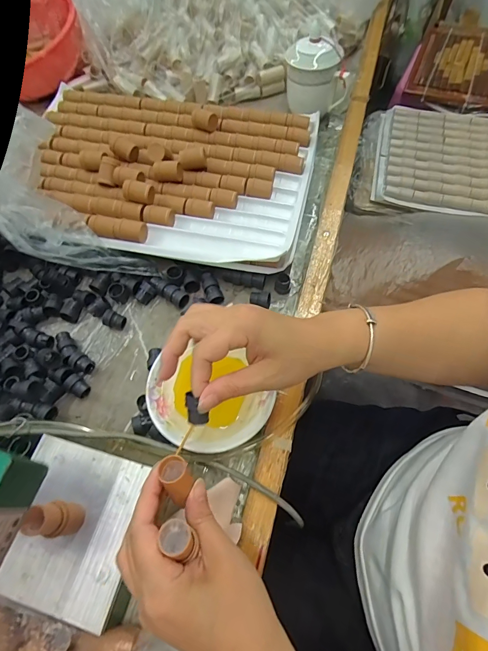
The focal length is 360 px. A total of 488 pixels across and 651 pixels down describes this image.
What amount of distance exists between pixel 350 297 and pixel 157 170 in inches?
15.35

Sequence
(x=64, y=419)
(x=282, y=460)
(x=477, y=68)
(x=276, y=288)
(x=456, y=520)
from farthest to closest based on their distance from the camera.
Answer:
1. (x=477, y=68)
2. (x=276, y=288)
3. (x=64, y=419)
4. (x=282, y=460)
5. (x=456, y=520)

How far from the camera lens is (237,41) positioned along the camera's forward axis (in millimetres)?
612

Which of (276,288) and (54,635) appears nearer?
(54,635)

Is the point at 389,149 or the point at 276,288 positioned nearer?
the point at 276,288

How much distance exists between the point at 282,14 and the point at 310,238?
461 millimetres

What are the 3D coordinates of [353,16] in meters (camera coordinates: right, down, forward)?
(0.215, -0.604, 0.694)

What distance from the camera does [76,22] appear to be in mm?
627

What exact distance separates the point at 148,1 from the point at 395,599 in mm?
841

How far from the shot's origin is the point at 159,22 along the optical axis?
578 mm

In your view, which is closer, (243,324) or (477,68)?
(243,324)

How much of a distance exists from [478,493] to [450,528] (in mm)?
52

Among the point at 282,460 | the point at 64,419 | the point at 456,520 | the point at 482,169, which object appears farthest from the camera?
the point at 482,169

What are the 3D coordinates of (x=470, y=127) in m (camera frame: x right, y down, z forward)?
(0.538, -0.469, 0.844)

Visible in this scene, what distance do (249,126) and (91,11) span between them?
330 millimetres

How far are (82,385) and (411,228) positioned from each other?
613mm

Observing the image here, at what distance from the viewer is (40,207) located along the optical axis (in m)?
0.42

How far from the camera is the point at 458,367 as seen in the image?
1.055 feet

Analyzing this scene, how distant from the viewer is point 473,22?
3.905 feet

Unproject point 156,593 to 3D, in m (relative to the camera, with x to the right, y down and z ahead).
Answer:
(-0.051, 0.157, 0.208)

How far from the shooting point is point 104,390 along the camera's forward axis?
41.2 centimetres

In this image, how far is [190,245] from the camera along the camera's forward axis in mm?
433

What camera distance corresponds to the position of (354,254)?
64.7 centimetres
